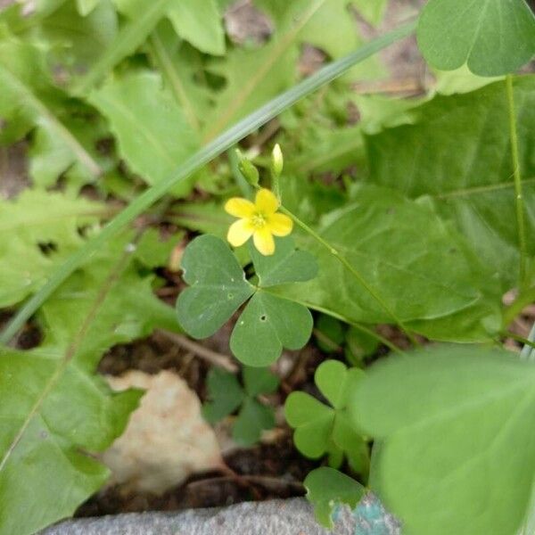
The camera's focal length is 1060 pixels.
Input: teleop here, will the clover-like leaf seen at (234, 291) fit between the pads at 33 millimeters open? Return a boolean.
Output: true
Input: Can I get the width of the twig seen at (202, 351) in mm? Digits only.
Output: 2
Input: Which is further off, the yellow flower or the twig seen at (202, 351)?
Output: twig
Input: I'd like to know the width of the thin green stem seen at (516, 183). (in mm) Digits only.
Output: 1
